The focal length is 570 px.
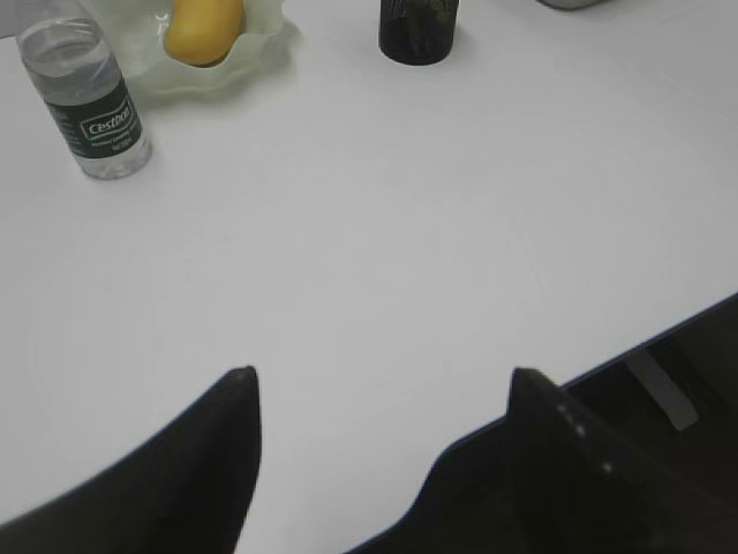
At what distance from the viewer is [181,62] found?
0.51 m

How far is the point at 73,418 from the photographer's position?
343mm

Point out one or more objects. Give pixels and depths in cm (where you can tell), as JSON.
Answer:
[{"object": "dark green label", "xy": [98, 119], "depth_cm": 42.0}, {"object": "water bottle", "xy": [85, 95]}]

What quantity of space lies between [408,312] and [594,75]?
345 mm

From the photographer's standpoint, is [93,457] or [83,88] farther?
[83,88]

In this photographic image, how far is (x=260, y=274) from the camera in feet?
1.36

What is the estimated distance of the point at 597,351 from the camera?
0.38 m

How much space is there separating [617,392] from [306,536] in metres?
1.02

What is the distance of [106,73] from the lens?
41.1cm

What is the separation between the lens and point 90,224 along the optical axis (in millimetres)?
437

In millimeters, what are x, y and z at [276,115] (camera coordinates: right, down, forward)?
(-85, -129, 522)

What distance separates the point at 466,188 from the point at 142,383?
0.936 feet

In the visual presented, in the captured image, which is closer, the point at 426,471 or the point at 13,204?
the point at 426,471

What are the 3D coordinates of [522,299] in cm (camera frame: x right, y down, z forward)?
(11.0, 3.1, 40.6)

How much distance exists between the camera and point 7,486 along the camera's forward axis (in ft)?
1.05

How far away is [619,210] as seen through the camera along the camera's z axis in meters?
0.46

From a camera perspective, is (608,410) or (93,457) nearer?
(93,457)
